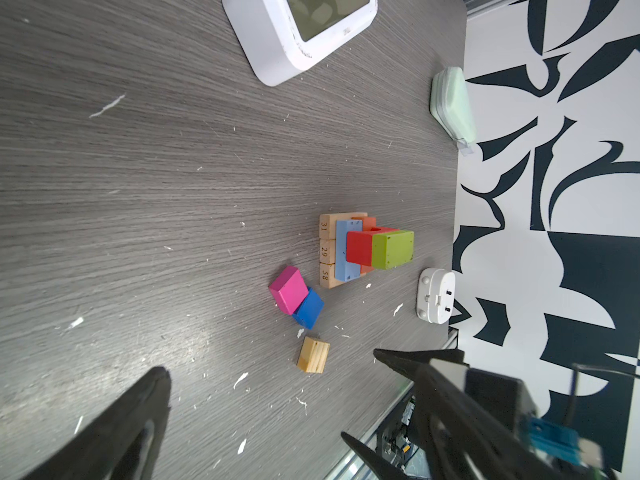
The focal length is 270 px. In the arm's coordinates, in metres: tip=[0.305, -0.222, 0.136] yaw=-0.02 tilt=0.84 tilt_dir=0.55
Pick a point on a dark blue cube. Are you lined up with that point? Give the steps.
Dark blue cube: at (313, 304)
Spot straight below the gripper: (161, 302)
Gap right in the picture ≈ 0.142 m
Gap up in the picture ≈ -0.028 m
Picture right, in the arm's axes = (cos(yaw), sin(yaw)) = (cos(-0.02), sin(-0.02)) = (1.000, -0.020)
Picture up, in the arm's axes = (-sin(yaw), cos(yaw)) = (0.020, 1.000)
Move = gap right × picture right + gap up × picture up = 0.142 × (1.000, -0.020) + (-0.028) × (0.020, 1.000) = (0.141, -0.031) m
Target = tip + move = (0.305, -0.222) + (0.141, -0.031) = (0.446, -0.253) m
Distance to move = √(0.141² + (-0.031)²) = 0.144 m
Lined up (within 0.02 m)? 0.144 ≥ 0.02, so no
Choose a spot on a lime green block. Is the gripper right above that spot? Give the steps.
Lime green block: at (393, 244)
Spot straight below the gripper: (161, 302)
Gap right in the picture ≈ 0.185 m
Gap up in the picture ≈ 0.030 m
Picture right, in the arm's axes = (cos(yaw), sin(yaw)) = (cos(-0.02), sin(-0.02)) = (1.000, -0.020)
Picture up, in the arm's axes = (-sin(yaw), cos(yaw)) = (0.020, 1.000)
Move = gap right × picture right + gap up × picture up = 0.185 × (1.000, -0.020) + 0.030 × (0.020, 1.000) = (0.186, 0.026) m
Target = tip + move = (0.305, -0.222) + (0.186, 0.026) = (0.491, -0.196) m
Distance to move = √(0.186² + 0.026²) = 0.188 m
Lined up (within 0.02 m)? 0.188 ≥ 0.02, so no
